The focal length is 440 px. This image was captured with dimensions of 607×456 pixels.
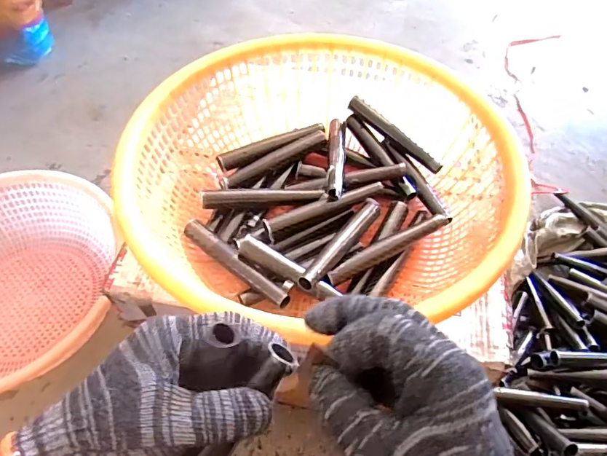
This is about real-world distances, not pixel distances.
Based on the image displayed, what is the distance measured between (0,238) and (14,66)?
57.2 centimetres

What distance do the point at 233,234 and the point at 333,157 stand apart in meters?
0.149

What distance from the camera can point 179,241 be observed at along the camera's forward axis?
1.582 ft

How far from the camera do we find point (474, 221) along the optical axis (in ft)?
1.599

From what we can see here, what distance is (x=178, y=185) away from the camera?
531 mm

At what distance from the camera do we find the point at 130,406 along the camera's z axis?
216 millimetres

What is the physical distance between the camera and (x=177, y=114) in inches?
20.44

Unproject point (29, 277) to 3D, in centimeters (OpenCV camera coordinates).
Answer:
(-51.7, 9.3, 83.4)

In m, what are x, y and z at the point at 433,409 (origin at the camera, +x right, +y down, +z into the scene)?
(0.056, 0.079, 0.192)

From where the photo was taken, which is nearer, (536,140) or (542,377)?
(542,377)

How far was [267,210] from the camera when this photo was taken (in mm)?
541

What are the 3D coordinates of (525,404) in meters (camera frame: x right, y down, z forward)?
(0.327, 0.261, 0.653)

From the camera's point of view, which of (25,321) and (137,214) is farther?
(25,321)

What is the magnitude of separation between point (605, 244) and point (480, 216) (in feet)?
1.666

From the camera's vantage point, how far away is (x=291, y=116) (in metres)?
0.618

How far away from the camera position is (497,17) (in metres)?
1.295

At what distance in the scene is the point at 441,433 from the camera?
0.612 feet

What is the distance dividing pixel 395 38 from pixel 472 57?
0.721ft

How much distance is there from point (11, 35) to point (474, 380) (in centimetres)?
134.7

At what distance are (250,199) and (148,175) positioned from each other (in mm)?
116

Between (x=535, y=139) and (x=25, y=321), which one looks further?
(x=535, y=139)

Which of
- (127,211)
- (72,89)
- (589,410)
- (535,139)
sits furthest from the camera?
(72,89)

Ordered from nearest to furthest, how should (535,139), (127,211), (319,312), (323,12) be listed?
(319,312) < (127,211) < (535,139) < (323,12)
